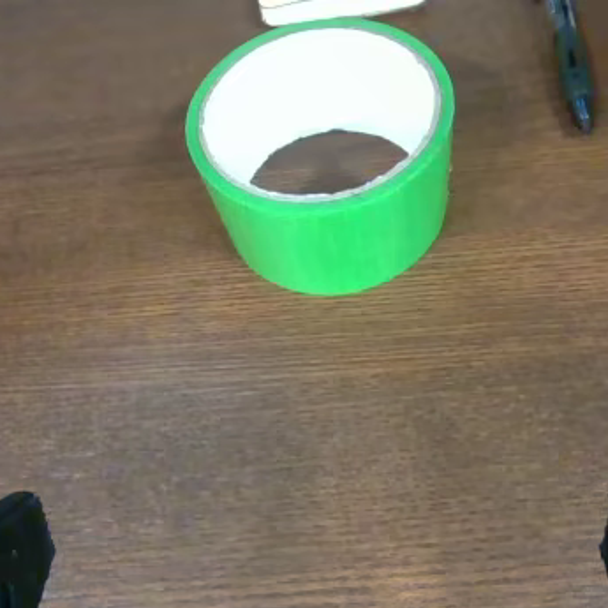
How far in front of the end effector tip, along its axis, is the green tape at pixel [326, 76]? 6.7 in ahead.
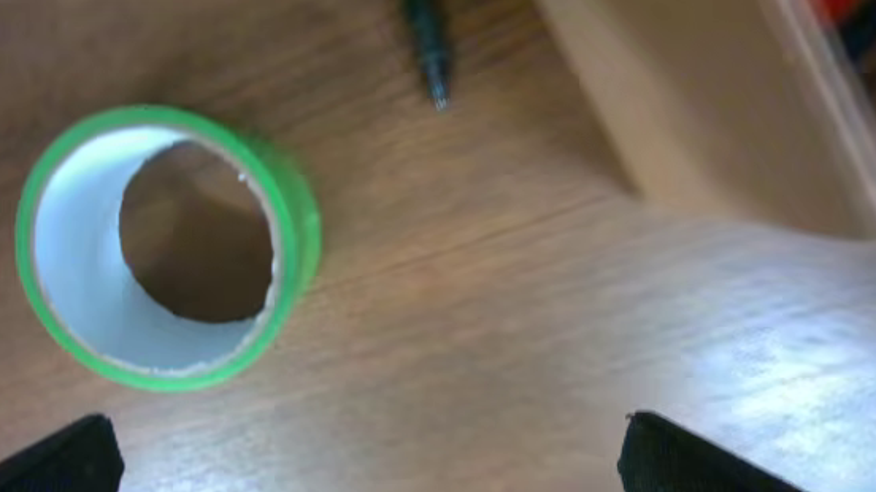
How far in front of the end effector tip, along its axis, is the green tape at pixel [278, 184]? 3.3 in ahead.
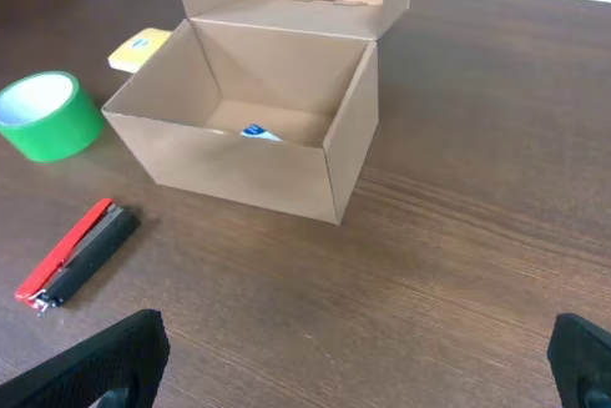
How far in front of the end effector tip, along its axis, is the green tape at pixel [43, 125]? 12.3 in ahead.
